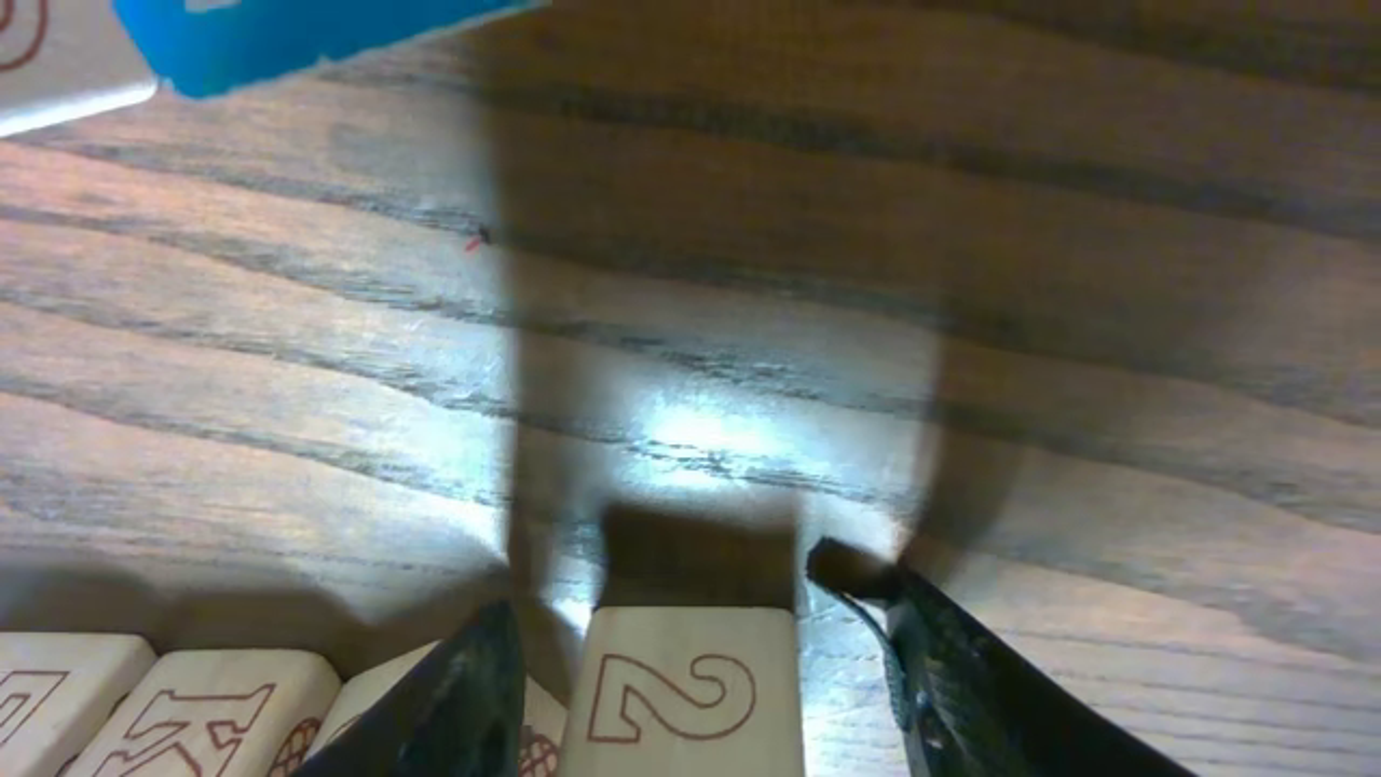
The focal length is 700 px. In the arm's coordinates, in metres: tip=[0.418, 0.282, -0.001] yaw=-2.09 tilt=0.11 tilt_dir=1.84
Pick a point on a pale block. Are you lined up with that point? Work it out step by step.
Pale block: pixel (687, 687)
Going straight down, the gripper lands at: (682, 642)
Offset right in the picture ≈ 0.002 m
Offset up in the picture ≈ 0.000 m
Picture right, in the arm's axes = (cos(yaw), sin(yaw)) = (cos(-2.09), sin(-2.09)) = (-0.496, -0.868)
Picture up, in the arm's axes = (-sin(yaw), cos(yaw)) = (0.868, -0.496)
Move = offset right × picture right + offset up × picture up = 0.002 × (-0.496, -0.868) + 0.000 × (0.868, -0.496) = (-0.001, -0.002) m
Goal = tip + move = (0.418, 0.282) + (-0.001, -0.002) = (0.417, 0.280) m
Distance to move = √((-0.001)² + (-0.002)²) = 0.002 m
Lined up (within 0.02 m)? 0.002 < 0.02, so yes
